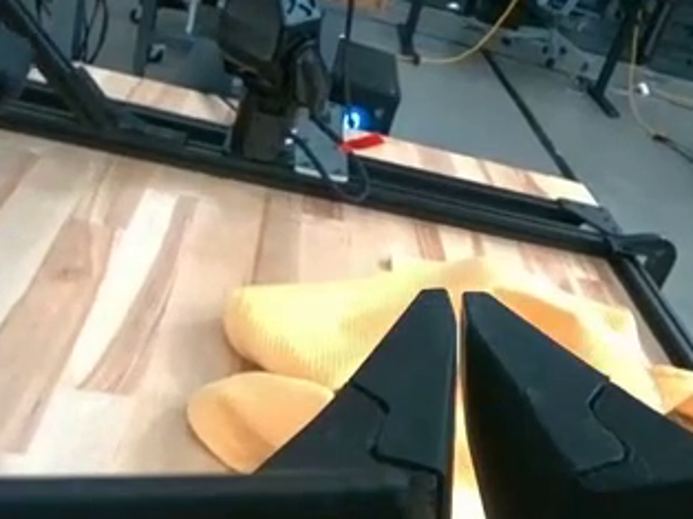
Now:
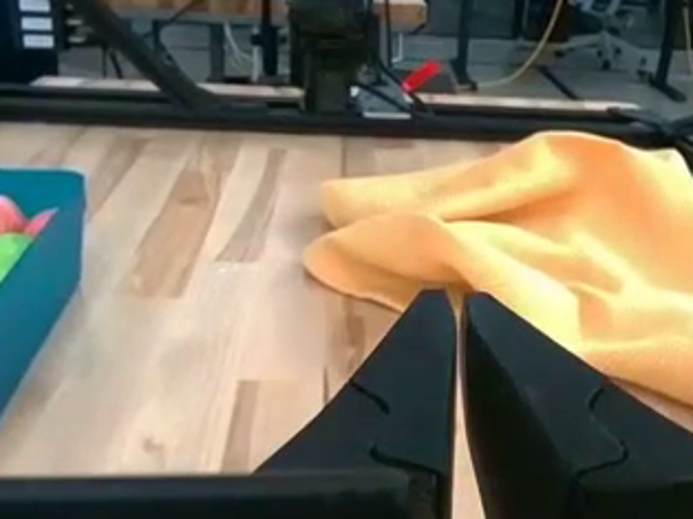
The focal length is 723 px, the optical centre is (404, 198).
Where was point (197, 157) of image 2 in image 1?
[90, 198]
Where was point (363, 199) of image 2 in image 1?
[272, 331]
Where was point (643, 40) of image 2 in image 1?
[589, 44]
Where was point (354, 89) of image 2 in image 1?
[288, 139]
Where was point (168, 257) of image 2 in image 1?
[22, 374]
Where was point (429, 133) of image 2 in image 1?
[363, 202]
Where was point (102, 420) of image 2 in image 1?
out of view
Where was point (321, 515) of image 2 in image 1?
on the gripper
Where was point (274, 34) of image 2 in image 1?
out of view
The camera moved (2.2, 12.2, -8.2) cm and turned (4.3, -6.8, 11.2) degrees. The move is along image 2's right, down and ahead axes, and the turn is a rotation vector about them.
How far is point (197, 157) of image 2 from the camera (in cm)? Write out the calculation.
In image 1: (90, 198)
Lens distortion: small
Without the rotation = (90, 198) rotated by (-4.3, 6.8, -11.2) degrees = (196, 302)
Shift in y = 302 - 157 = 145 px
Pixels from centre = 302 - 198 = 104 px
Depth = (focal length · move down - pixels from centre · move ahead) / shift = (723 · 12.2 - 104 · (-8.2)) / 145 = (8820.6 - (-852.8)) / 145 = 9673.4 / 145 = 66.7 cm
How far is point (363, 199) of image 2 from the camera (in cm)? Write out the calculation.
In image 1: (272, 331)
Lens distortion: small
Without the rotation = (272, 331) rotated by (-4.3, 6.8, -11.2) degrees = (391, 401)
Shift in y = 401 - 199 = 202 px
Pixels from centre = 401 - 198 = 203 px
Depth = (focal length · move down - pixels from centre · move ahead) / shift = (723 · 12.2 - 203 · (-8.2)) / 202 = (8820.6 - (-1664.6)) / 202 = 10485.2 / 202 = 51.9 cm
